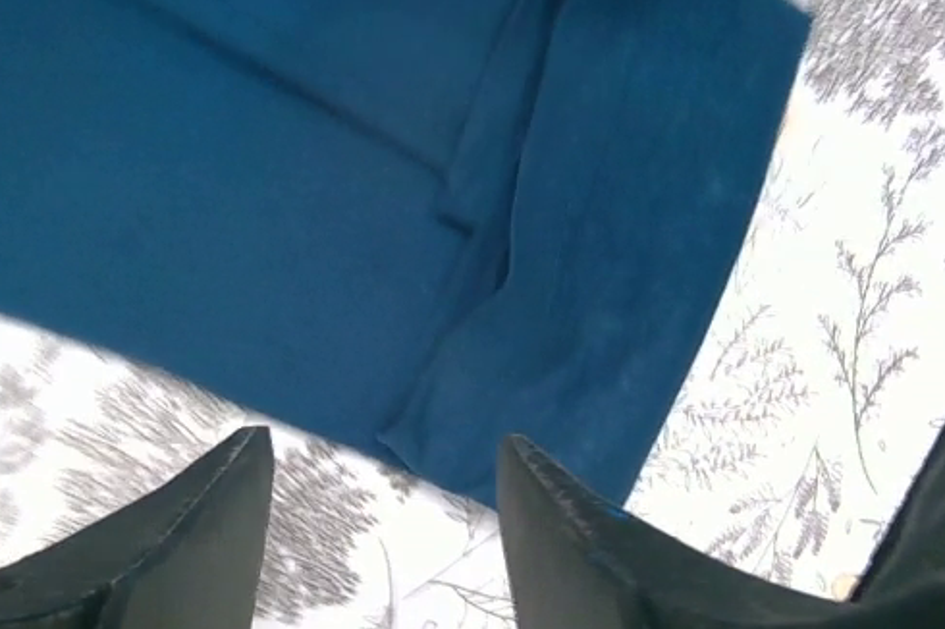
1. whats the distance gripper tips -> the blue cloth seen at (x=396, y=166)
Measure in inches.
The blue cloth seen at (x=396, y=166) is 4.9 in away.
